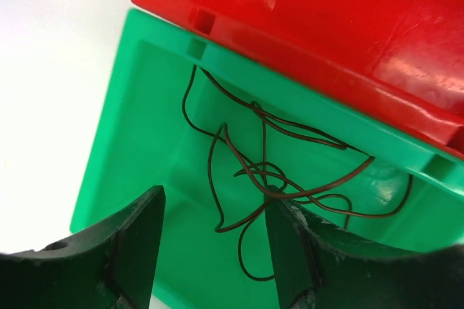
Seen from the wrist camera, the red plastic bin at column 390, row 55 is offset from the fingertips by 91 mm to the right.
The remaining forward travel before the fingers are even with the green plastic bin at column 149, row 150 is 24 mm.
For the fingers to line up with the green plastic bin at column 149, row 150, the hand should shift 37 mm to the left.
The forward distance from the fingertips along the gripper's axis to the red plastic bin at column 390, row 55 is 48 mm.
